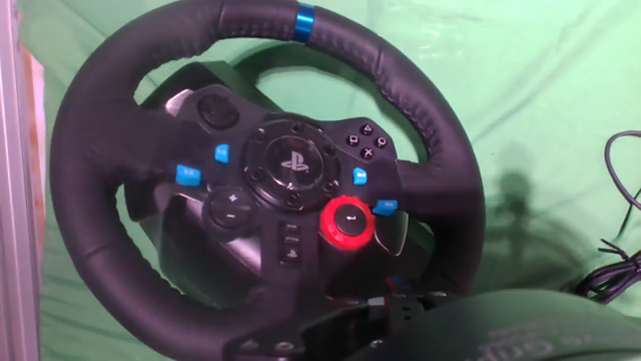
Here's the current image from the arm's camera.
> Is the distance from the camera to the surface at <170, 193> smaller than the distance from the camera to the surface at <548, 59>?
Yes.
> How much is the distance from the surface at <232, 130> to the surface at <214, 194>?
4.9 centimetres.
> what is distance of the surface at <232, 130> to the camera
29.9 centimetres.
